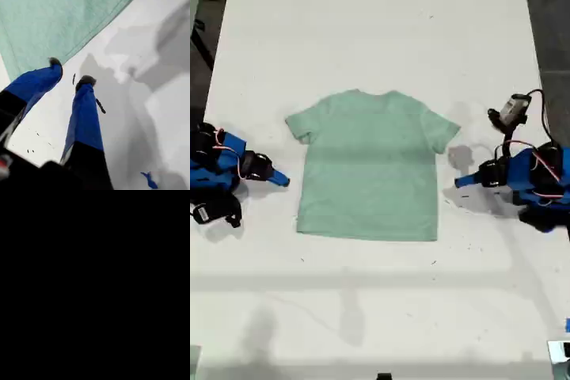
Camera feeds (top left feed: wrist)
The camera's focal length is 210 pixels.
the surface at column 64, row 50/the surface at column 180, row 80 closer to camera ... surface at column 180, row 80
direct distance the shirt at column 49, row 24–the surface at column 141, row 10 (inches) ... 3.9
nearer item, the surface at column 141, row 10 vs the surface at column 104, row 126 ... surface at column 141, row 10
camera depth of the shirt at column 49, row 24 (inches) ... 8.8
